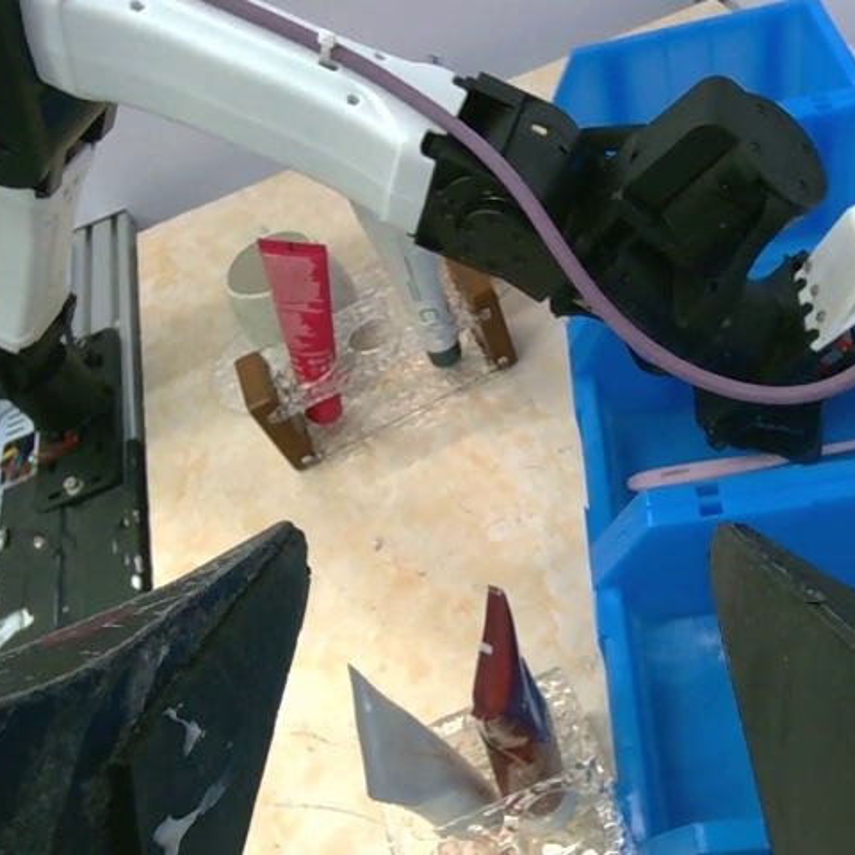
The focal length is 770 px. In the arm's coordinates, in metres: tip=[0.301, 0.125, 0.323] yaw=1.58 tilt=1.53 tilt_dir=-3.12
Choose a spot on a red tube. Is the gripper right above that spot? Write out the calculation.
Red tube: pixel (294, 259)
Going straight down, the gripper lands at: (617, 814)
Gap right in the image ≈ -0.179 m
Gap up in the image ≈ 0.314 m
Image right, in the arm's axes = (cos(yaw), sin(yaw)) = (cos(1.58), sin(1.58)) = (-0.009, 1.000)
Image up, in the arm's axes = (-sin(yaw), cos(yaw)) = (-1.000, -0.009)
Move = gap right × image right + gap up × image up = -0.179 × (-0.009, 1.000) + 0.314 × (-1.000, -0.009) = (-0.312, -0.182) m
Target = tip + move = (0.301, 0.125) + (-0.312, -0.182) = (-0.011, -0.057) m
Distance to move = √((-0.312)² + (-0.182)²) = 0.361 m
Lined up (within 0.02 m)? 0.361 ≥ 0.02, so no
